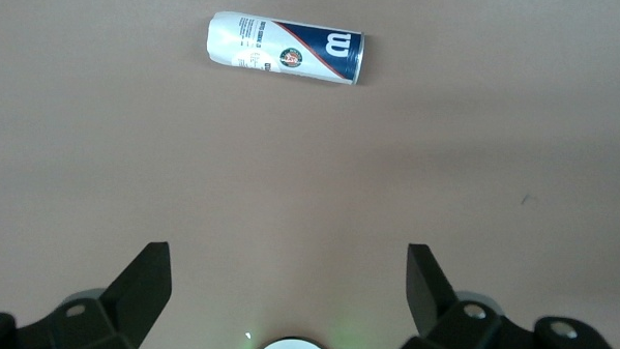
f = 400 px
The side of the gripper that the can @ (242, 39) is on is the left.
The axial distance from the jaws to the can is 0.384 meters.
